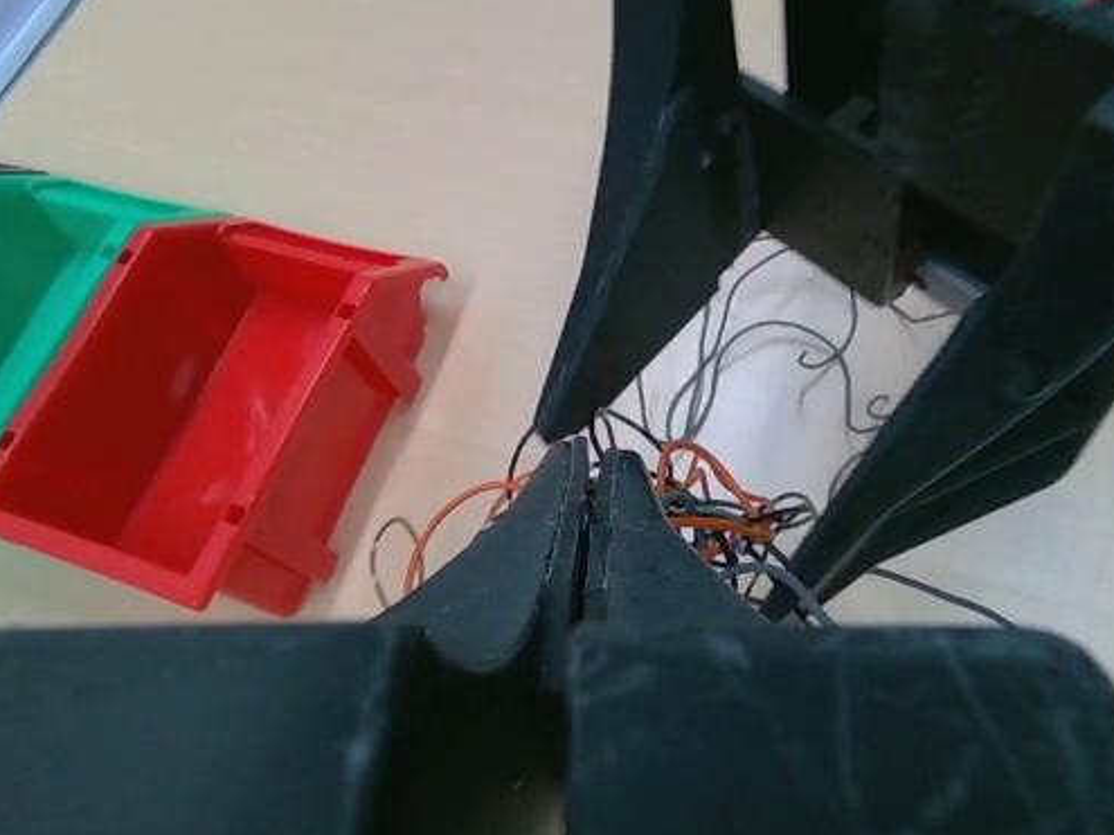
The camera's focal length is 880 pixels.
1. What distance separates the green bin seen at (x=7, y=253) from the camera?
roughly 44.8 centimetres
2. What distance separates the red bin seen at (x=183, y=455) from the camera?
roughly 42.0 centimetres
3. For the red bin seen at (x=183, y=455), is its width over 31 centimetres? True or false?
false
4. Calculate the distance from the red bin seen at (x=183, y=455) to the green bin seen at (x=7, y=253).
roughly 14.9 centimetres
